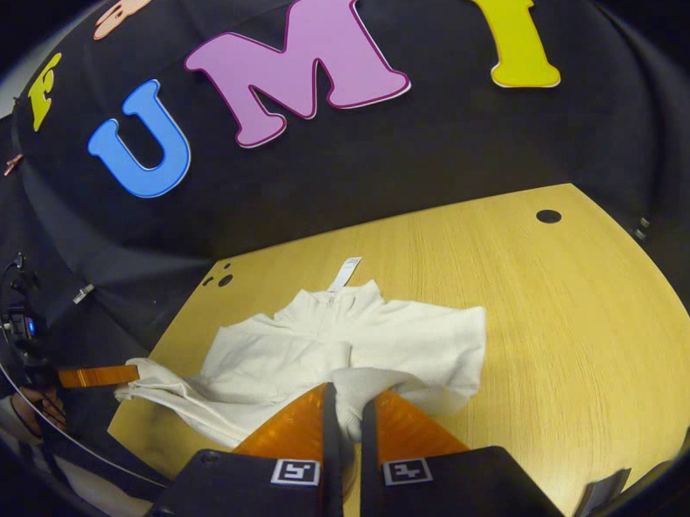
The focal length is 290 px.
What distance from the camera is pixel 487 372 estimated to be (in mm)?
290

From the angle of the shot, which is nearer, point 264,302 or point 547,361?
point 547,361

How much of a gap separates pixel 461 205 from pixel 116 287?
3.661 feet

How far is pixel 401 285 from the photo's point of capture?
0.500m

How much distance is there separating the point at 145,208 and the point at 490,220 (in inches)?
33.97

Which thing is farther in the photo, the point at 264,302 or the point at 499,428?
the point at 264,302

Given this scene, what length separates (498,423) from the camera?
0.225 metres

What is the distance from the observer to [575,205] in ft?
1.555

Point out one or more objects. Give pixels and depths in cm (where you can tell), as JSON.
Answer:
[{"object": "garment", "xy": [397, 338], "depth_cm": 38.2}, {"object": "table", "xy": [589, 338]}]

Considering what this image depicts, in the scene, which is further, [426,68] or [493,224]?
[493,224]

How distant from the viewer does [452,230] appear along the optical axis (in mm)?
588

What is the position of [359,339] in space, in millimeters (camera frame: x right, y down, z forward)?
(22, 139, 404)

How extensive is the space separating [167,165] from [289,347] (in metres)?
0.515

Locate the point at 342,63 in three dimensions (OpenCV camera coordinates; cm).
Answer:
(-0.4, -37.8, 36.5)

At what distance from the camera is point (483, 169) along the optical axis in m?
0.560

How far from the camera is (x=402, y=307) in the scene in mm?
430

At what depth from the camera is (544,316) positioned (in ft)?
1.040

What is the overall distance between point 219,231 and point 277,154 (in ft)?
1.054
